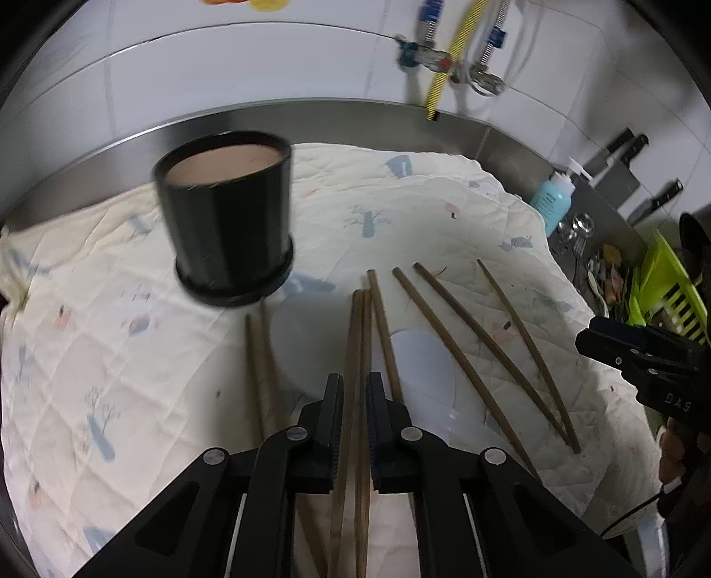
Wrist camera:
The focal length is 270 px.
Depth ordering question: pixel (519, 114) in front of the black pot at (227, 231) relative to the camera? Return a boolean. False
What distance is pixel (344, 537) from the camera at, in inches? 4.9 in.
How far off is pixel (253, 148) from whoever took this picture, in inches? 7.4 in.
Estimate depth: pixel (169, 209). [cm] 13.4 cm.
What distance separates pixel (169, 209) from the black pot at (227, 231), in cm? 4.3 cm.
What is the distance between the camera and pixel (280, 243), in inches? 8.0 in.
